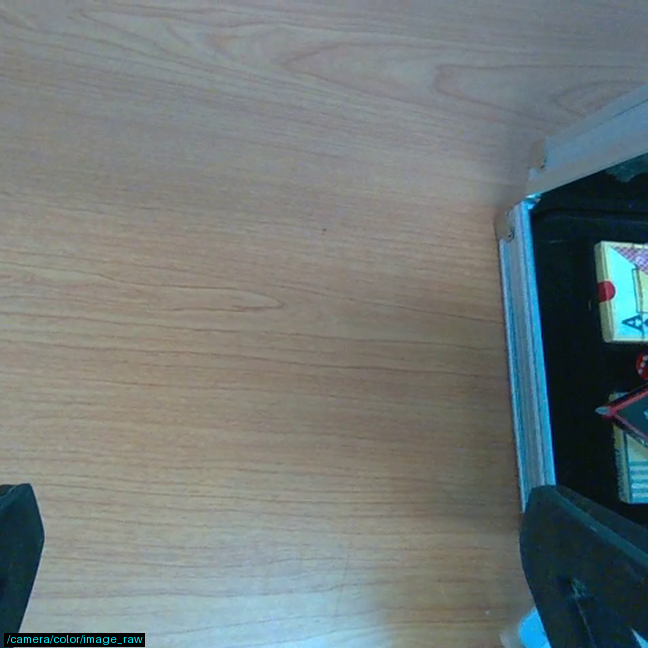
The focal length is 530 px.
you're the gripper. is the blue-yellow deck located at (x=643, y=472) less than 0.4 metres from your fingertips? yep
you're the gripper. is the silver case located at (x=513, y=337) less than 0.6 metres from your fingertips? yep
